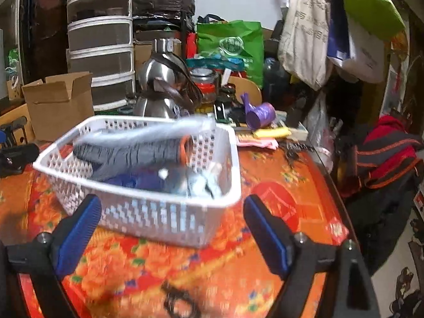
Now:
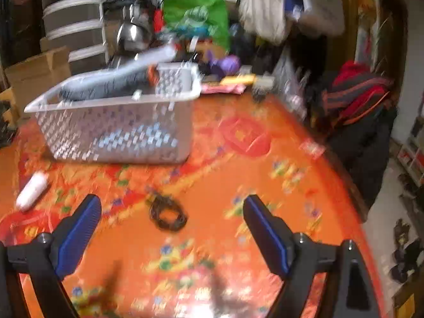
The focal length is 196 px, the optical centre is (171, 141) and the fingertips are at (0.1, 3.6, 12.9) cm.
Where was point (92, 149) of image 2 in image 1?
[107, 220]
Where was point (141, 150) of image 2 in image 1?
[162, 231]
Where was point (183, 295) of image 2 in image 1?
out of view
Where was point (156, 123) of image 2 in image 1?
[182, 212]
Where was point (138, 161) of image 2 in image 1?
[157, 239]
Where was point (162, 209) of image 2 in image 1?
[177, 301]
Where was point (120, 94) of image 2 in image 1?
[144, 168]
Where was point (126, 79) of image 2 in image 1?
[153, 152]
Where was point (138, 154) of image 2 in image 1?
[158, 233]
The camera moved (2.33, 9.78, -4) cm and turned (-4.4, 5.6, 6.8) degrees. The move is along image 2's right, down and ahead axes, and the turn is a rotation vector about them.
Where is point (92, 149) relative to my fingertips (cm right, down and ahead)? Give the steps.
In image 1: (107, 220)
Lens distortion: too large to triangulate
Depth ≈ 30.7 cm
Right of the camera ≈ -13.2 cm
Down from the camera ≈ 1.2 cm
From the fingertips = (right, down, depth) − fingertips = (-13.2, 1.2, 30.7) − (0.1, 3.6, 12.9) = (-13.3, -2.4, 17.8) cm
Between the fingers? no
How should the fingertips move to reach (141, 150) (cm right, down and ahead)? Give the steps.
In image 1: (162, 231)
Lens distortion: too large to triangulate
Depth ≈ 30.2 cm
Right of the camera = (x − centre x) × depth ÷ focal length = (141 − 171) × 30.2 ÷ 196 = -4.6 cm
Down from the camera = (y − centre y) × depth ÷ focal length = (150 − 141) × 30.2 ÷ 196 = 1.4 cm
From the fingertips = (right, down, depth) − fingertips = (-4.6, 1.4, 30.2) − (0.1, 3.6, 12.9) = (-4.7, -2.2, 17.3) cm
Between the fingers? no
